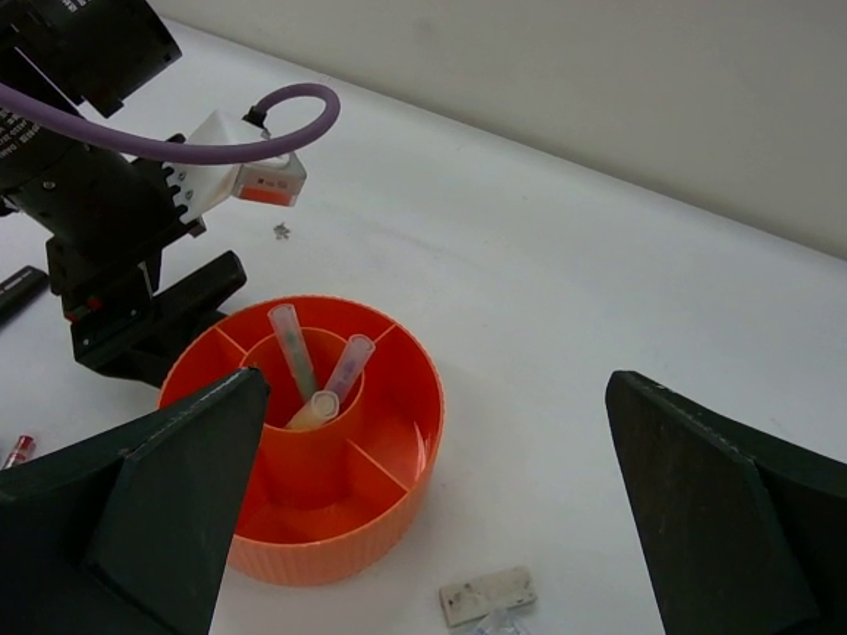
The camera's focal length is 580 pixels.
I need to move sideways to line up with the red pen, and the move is 0.256 meters left.
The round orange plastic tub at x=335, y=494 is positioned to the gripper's left.
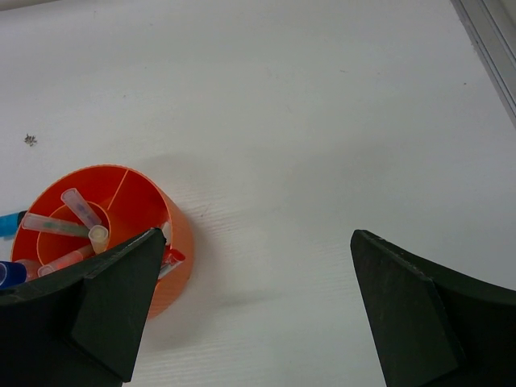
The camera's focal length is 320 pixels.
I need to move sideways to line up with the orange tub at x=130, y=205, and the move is 0.121 meters left.
